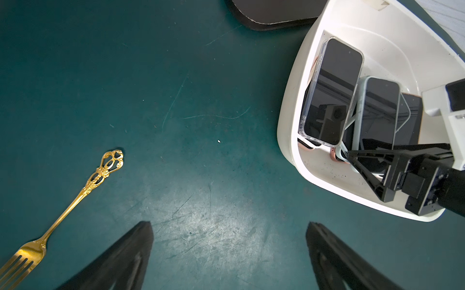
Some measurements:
- Measure the sideways offset of the phone located at (330, 92) from the jaws. In m, please.
- right: 0.160 m
- Along the gripper's forward direction, how far do the fingertips have left to the phone located at (330, 92), in m?
- about 0.201 m
